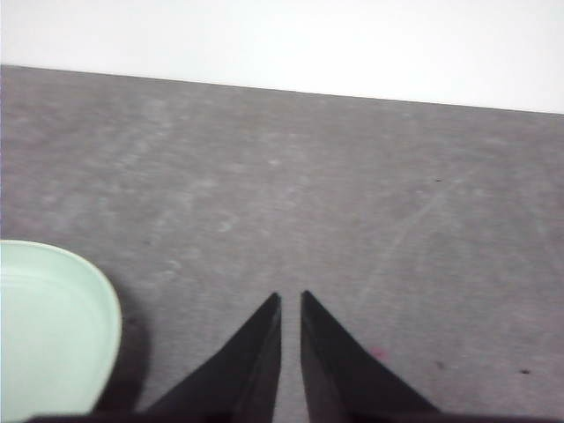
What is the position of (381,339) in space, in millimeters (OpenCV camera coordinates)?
(60, 85, 261)

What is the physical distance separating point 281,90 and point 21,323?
54.1 centimetres

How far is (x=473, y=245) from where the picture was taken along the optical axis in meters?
0.353

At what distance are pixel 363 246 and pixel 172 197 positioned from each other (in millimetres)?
189

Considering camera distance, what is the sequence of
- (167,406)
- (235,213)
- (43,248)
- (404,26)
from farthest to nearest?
(404,26) → (235,213) → (43,248) → (167,406)

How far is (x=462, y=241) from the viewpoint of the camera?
0.358 meters

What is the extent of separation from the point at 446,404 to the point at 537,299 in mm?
132

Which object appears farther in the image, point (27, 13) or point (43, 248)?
point (27, 13)

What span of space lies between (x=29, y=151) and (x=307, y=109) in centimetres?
37.8

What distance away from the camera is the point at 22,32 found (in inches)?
26.57

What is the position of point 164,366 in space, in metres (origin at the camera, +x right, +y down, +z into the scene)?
(-0.073, 0.092, 0.234)

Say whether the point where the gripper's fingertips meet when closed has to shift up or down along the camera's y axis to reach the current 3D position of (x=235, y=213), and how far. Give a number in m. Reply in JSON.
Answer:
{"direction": "up", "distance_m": 0.026}

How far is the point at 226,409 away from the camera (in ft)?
0.220

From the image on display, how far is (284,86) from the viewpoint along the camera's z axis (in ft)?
2.211

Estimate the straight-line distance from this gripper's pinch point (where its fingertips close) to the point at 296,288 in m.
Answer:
0.174

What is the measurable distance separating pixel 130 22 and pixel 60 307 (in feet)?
1.783

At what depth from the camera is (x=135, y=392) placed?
22.0cm

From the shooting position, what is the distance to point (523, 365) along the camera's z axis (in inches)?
9.88

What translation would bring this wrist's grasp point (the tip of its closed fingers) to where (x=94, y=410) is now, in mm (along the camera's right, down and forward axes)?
(-103, 76, 87)

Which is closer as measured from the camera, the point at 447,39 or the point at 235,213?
the point at 235,213

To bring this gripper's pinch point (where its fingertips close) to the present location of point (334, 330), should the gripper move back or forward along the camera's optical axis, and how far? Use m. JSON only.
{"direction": "back", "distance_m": 0.028}

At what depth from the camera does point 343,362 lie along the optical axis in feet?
0.265

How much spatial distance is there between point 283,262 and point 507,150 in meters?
0.392

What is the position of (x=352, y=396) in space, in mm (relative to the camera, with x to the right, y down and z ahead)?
(11, 33, 70)

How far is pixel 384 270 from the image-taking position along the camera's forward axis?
31.8cm

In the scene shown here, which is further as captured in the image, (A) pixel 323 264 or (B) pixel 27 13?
(B) pixel 27 13

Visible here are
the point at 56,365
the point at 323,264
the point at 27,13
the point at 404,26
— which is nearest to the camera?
the point at 56,365
